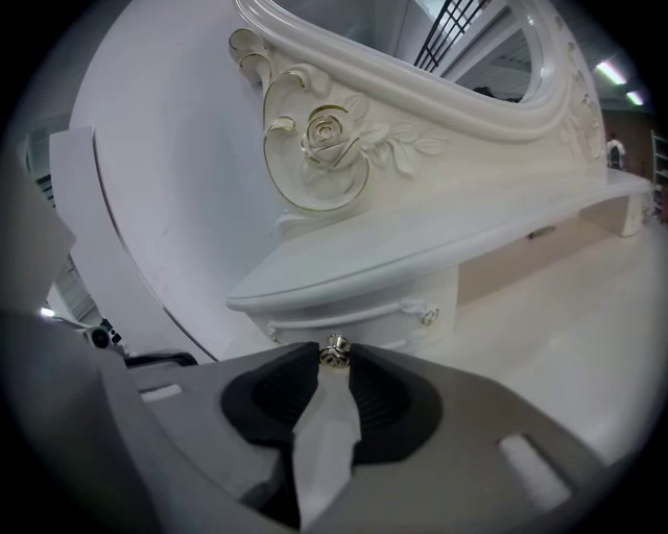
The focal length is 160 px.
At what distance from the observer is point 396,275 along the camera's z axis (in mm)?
73

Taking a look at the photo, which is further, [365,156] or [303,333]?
[365,156]

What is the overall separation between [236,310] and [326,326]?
77 millimetres

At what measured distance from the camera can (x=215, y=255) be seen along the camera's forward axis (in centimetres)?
30.5

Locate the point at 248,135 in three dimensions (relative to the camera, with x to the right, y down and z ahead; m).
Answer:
(-0.132, -0.202, 0.182)

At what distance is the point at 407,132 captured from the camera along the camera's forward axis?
0.133m

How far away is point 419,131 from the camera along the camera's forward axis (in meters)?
0.130

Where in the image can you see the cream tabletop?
(585,312)

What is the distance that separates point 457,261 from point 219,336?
2.402 feet

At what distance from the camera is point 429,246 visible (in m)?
0.071

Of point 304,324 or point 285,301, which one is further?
point 304,324

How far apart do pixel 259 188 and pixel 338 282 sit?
0.233 meters

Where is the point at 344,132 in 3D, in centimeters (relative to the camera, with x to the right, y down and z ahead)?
(1.0, -13.0, 12.6)

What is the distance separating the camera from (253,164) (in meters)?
0.205

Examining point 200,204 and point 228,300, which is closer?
point 228,300

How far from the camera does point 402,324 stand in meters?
0.106

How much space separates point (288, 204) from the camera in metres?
0.192

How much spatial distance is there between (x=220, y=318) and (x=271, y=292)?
19.69 inches
